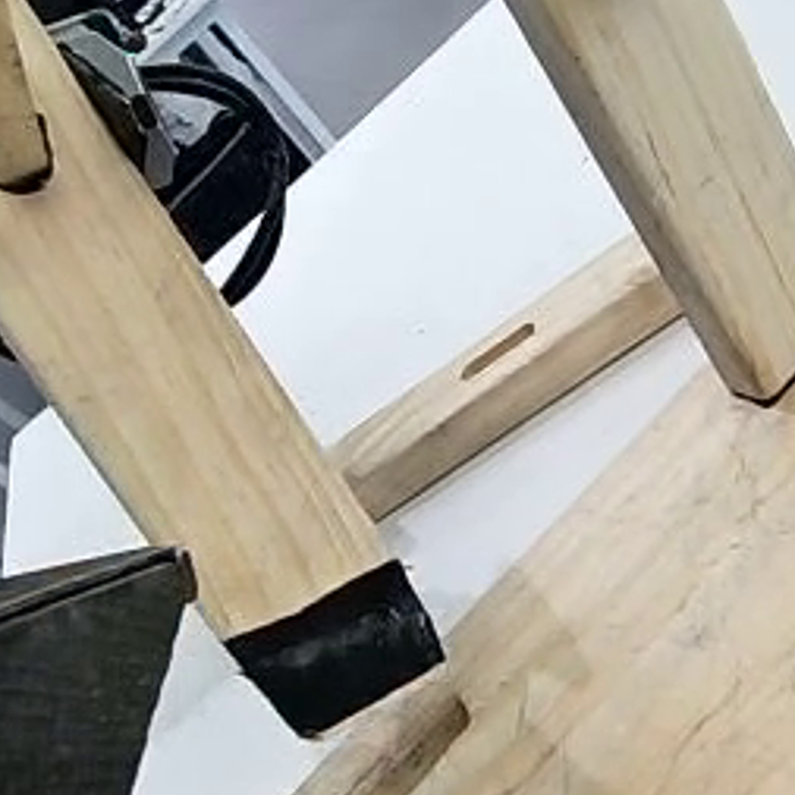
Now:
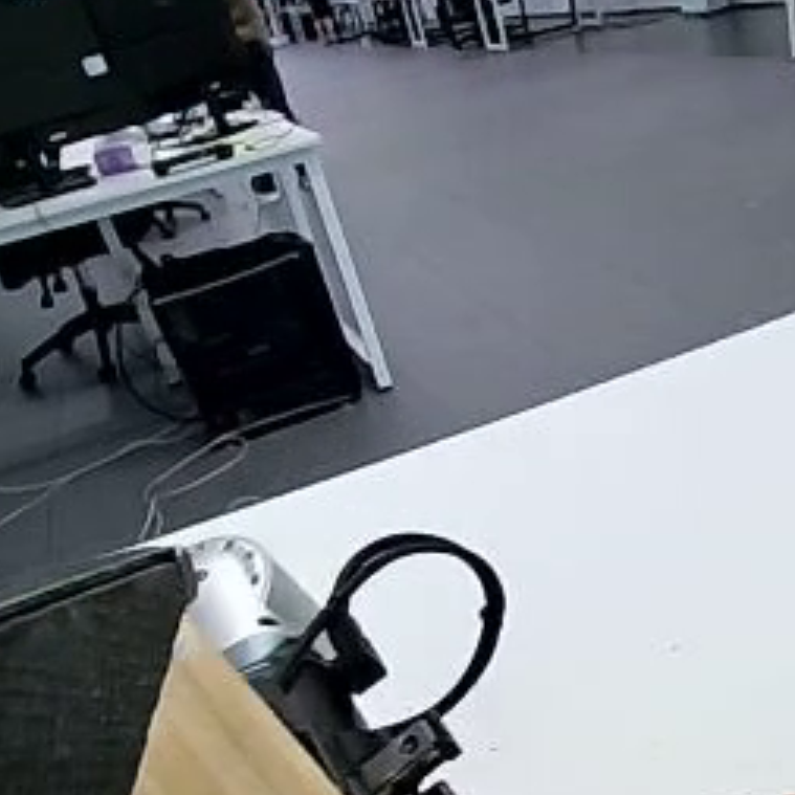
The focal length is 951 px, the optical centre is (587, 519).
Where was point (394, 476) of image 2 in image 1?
[315, 191]
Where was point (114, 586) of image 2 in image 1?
on the gripper
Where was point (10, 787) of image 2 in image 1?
on the gripper
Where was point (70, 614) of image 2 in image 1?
on the gripper
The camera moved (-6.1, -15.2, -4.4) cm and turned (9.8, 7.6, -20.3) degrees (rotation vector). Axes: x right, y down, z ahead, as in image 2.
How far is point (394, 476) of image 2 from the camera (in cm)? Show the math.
In image 1: (315, 191)
Lens distortion: small
Corrected for the turn = (315, 191) rotated by (-9.8, -7.6, 20.3) degrees = (297, 259)
Shift in y = 259 - 476 = -217 px
Pixels from centre = 259 - 519 = -260 px
Depth = (focal length * move down - pixels from centre * move ahead) / shift = (951 * (-15.2) - (-260) * (-4.4)) / (-217) = (-14455.2 - 1144) / (-217) = -15599.2 / (-217) = 71.9 cm
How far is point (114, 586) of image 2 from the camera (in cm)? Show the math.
In image 1: it moves with the camera, so can't triangulate
Depth ~ 8.7 cm
